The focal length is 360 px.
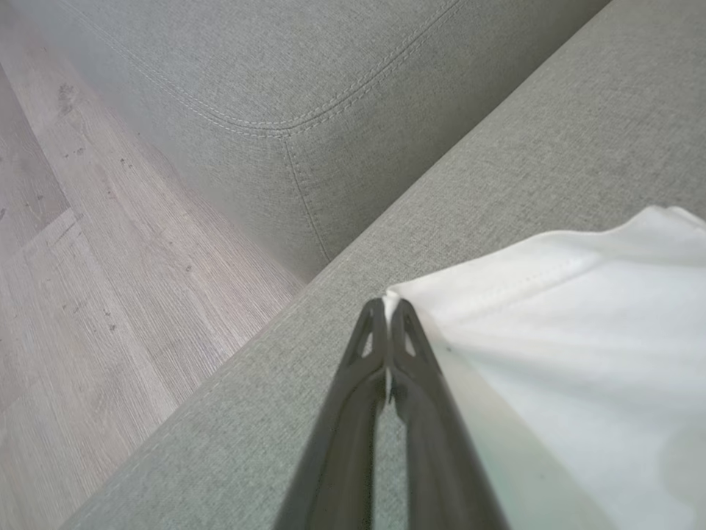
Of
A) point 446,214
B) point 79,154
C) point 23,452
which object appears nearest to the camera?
point 446,214

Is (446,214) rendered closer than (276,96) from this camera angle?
Yes

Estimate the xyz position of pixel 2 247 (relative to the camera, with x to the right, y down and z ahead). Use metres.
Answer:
(-0.752, -0.037, 0.808)

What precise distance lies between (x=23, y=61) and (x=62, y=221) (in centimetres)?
73.7

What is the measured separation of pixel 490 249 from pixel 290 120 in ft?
0.611

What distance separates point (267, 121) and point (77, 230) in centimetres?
70.2

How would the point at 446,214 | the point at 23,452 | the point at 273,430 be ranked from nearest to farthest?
the point at 273,430, the point at 446,214, the point at 23,452

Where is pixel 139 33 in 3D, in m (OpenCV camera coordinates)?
(-0.195, -0.212, 0.345)

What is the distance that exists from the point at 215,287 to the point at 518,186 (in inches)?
22.21

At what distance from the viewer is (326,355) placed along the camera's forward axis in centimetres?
15.6

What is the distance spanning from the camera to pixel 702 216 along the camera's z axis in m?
0.125

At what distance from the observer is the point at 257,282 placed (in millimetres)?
614

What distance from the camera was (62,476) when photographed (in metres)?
0.558

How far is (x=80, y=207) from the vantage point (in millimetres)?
798

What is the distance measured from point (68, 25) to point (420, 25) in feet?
1.399

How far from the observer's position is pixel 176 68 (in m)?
0.315

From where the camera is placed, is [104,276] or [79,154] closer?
[104,276]

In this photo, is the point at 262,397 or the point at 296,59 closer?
the point at 262,397

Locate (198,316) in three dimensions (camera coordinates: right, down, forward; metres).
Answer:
(-0.254, 0.085, 0.615)

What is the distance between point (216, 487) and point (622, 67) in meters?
0.281

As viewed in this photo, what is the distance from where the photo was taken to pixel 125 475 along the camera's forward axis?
0.181m

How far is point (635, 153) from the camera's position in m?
0.148

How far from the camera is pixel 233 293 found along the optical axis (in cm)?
61.7
